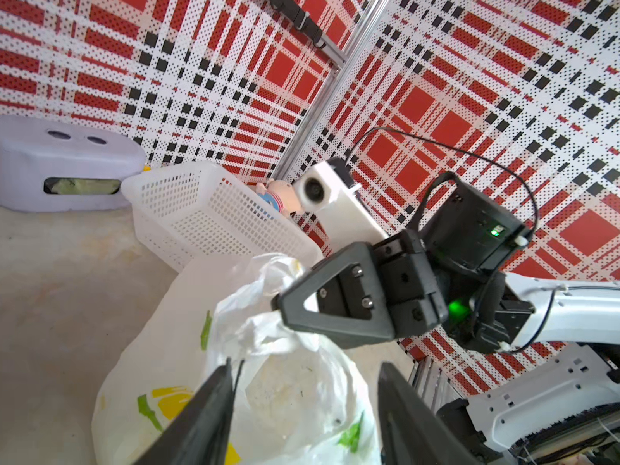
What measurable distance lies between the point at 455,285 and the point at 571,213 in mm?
563

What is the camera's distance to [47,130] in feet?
1.26

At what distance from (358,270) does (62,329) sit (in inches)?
15.15

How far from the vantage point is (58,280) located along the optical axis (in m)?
0.36

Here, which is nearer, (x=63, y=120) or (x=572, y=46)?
(x=63, y=120)

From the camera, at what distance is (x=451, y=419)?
0.44 m

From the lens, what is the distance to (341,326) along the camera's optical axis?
161mm

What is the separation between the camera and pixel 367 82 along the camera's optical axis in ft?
2.57

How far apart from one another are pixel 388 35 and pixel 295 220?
0.60 m

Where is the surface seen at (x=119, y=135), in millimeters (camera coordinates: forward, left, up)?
(478, 356, 170)

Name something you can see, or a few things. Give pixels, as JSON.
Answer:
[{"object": "bag", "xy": [169, 341]}]

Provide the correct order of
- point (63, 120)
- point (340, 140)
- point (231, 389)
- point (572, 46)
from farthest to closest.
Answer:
point (340, 140) → point (572, 46) → point (63, 120) → point (231, 389)

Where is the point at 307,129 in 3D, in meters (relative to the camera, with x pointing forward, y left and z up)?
(0.887, 0.010, 0.329)

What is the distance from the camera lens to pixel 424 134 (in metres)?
0.72

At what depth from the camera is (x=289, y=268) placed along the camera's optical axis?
0.17 m

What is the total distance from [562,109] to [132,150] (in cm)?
88.3

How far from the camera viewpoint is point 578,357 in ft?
1.19

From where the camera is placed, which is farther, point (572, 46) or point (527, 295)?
point (572, 46)
